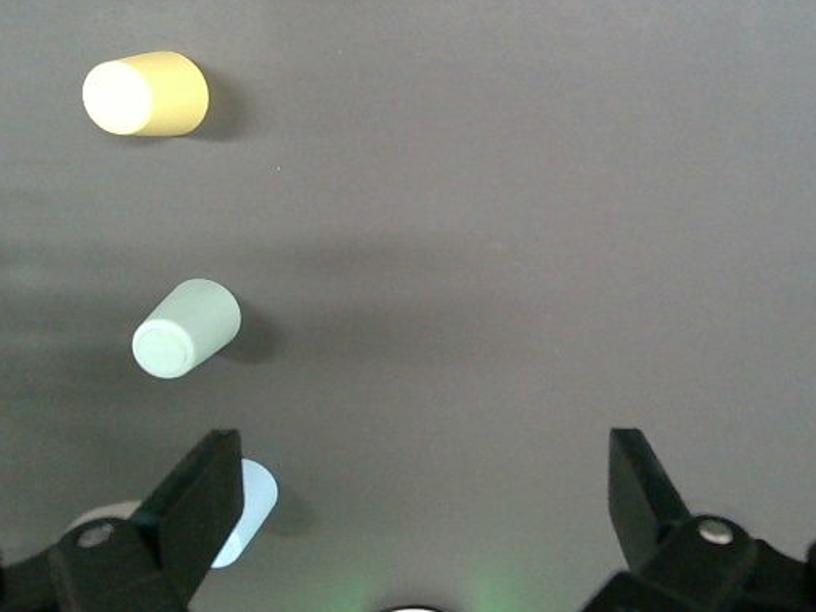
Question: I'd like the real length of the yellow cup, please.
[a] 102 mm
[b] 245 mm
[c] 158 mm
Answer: a

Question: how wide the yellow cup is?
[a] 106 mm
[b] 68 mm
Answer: b

